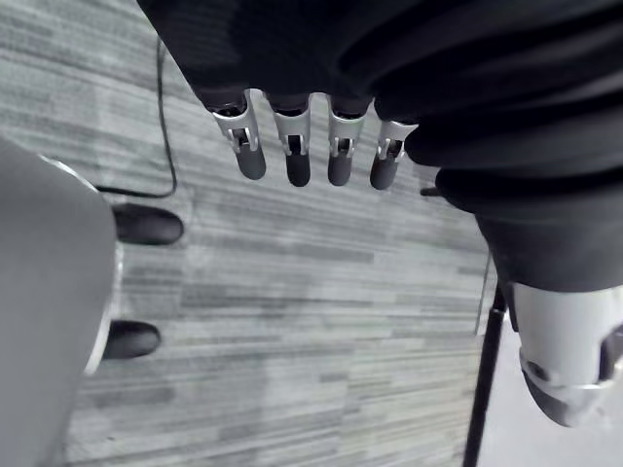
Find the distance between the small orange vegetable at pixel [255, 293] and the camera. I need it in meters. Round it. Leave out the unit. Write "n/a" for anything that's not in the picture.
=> n/a
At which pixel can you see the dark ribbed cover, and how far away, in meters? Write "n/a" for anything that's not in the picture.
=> [409, 58], 0.06 metres
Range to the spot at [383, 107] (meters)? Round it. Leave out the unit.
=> 0.08
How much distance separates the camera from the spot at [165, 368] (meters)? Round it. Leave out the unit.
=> 0.61
